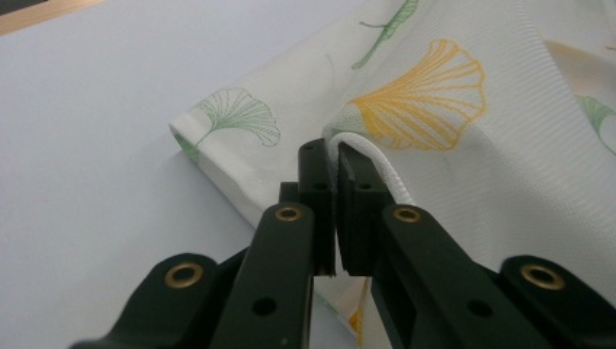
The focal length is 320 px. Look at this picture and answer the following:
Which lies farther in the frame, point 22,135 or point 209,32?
point 209,32

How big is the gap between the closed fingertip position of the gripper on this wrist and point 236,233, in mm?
78

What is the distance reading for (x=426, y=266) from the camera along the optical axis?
0.198 ft

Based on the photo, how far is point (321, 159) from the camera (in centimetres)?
10.4

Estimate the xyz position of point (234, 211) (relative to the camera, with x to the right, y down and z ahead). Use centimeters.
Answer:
(-4.0, 2.0, 17.2)

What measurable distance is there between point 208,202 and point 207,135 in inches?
1.61

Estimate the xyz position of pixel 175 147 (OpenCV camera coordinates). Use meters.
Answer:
(-0.081, -0.016, 0.191)

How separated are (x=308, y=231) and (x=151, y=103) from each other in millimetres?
180

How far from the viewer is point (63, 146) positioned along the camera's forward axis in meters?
0.19

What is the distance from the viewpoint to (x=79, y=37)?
0.24m

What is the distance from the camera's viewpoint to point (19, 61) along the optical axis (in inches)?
8.76

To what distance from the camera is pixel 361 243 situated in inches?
3.37

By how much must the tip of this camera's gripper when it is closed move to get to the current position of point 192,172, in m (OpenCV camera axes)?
(-0.077, -0.003, 0.071)

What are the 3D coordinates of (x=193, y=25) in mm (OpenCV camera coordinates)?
(-91, -119, 250)

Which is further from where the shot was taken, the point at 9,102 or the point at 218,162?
the point at 9,102

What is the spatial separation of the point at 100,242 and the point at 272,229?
0.431 feet

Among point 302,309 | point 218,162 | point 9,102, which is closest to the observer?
point 302,309

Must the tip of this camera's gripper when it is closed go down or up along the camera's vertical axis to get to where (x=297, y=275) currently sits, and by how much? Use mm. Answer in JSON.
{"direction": "down", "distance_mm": 17}

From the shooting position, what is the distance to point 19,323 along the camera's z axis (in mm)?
140

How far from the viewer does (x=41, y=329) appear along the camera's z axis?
0.457ft

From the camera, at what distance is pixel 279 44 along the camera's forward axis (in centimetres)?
24.2

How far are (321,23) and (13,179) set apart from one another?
23.1cm

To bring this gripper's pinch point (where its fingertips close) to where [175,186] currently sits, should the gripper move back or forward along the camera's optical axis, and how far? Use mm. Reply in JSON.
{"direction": "forward", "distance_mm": 66}

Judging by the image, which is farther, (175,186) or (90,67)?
(90,67)

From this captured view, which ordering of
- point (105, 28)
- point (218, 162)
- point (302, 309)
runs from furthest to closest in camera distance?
point (105, 28), point (218, 162), point (302, 309)

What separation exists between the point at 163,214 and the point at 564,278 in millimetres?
168
